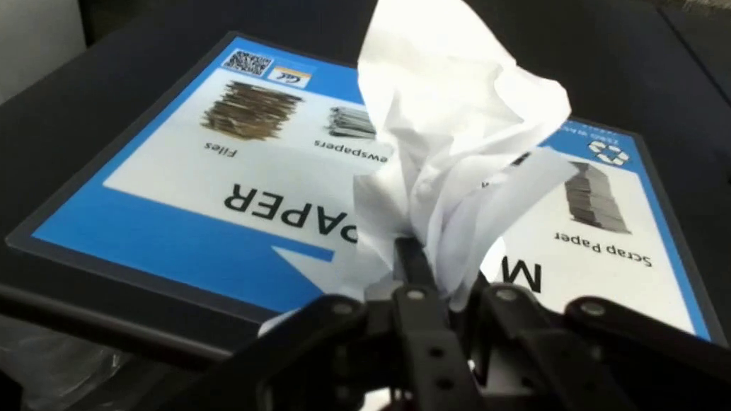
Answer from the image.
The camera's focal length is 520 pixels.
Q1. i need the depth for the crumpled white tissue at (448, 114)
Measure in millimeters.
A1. 161 millimeters or so.

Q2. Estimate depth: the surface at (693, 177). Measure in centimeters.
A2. 32.8 centimeters, roughly.

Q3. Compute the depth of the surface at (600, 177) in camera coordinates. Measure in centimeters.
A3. The depth is 30.8 centimeters.

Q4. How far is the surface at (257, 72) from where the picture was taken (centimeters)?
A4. Approximately 33.4 centimeters.

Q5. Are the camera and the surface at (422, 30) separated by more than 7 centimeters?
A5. Yes

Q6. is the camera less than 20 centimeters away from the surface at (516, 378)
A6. Yes

